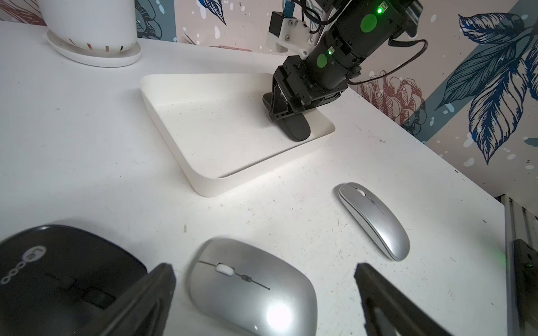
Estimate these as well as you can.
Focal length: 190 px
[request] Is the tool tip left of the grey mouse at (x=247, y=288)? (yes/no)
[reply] no
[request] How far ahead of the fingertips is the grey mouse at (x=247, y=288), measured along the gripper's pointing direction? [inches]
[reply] approx. 1.1 inches
